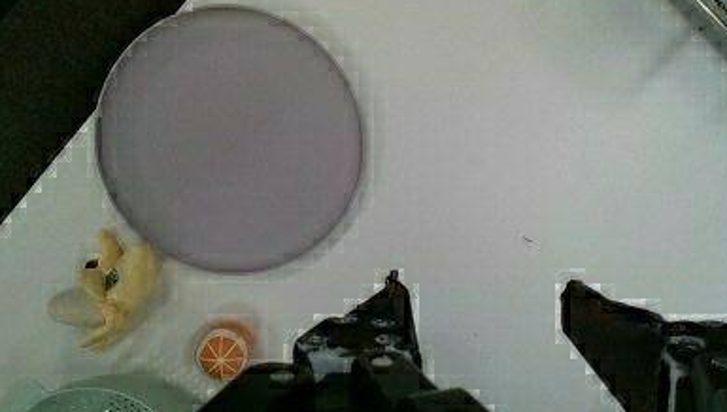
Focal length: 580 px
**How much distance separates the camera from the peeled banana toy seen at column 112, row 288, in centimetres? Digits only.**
51.2

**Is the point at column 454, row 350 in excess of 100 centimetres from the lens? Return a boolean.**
false

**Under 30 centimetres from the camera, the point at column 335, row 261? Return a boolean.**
false

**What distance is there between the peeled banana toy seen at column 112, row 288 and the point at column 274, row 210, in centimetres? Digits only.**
15.6

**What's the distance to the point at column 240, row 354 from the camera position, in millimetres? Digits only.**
516

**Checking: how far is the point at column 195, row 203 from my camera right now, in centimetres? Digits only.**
50.4

